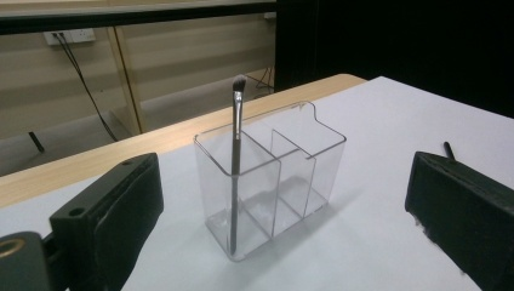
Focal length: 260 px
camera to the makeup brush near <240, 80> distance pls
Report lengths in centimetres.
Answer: 22.1
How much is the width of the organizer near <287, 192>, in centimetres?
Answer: 14.1
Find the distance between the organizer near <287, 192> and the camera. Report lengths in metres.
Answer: 0.223
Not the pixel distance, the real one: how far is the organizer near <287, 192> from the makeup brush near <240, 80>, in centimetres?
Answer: 10.2
